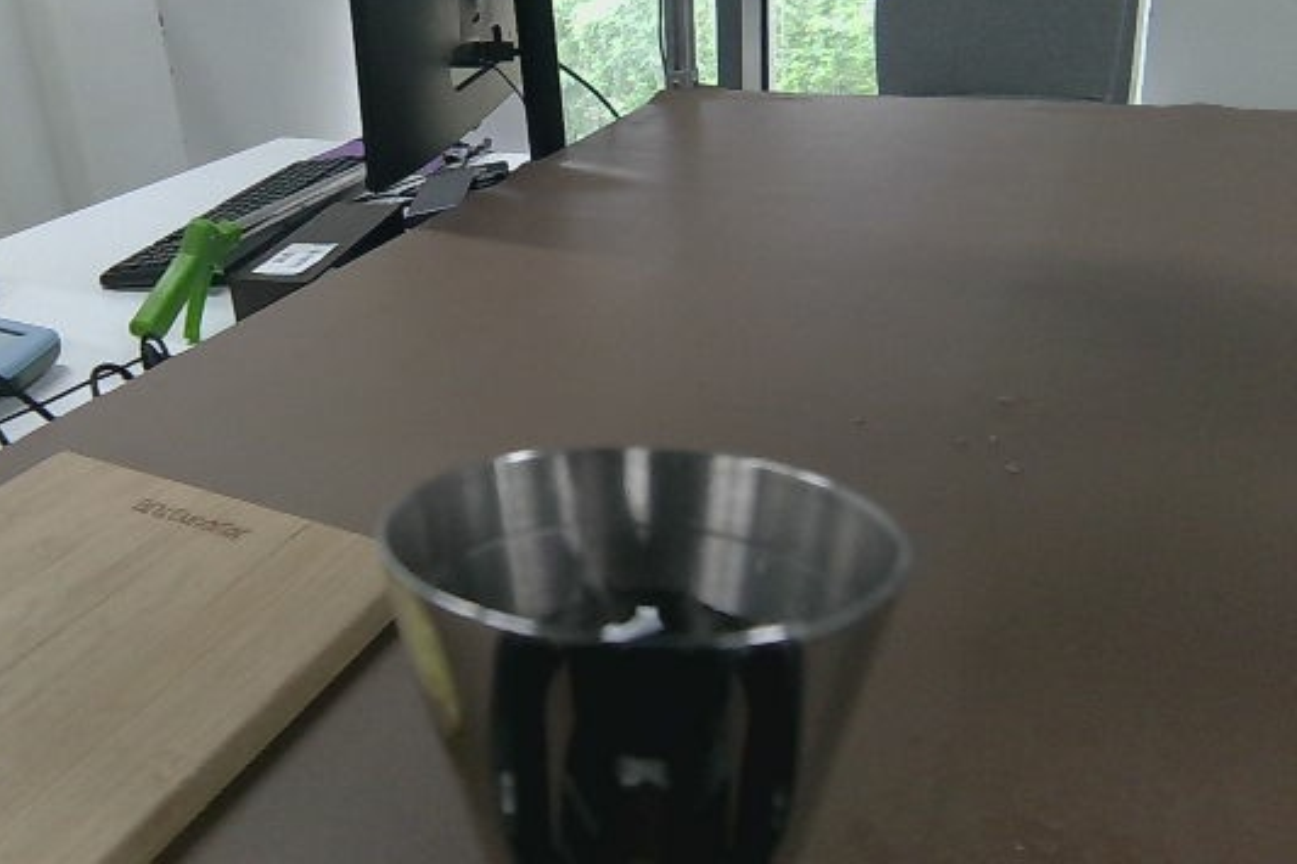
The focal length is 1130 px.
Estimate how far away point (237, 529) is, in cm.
52.3
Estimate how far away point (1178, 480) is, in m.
0.532
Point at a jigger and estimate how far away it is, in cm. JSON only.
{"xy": [641, 658], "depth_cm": 15.8}
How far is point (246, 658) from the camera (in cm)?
43.7
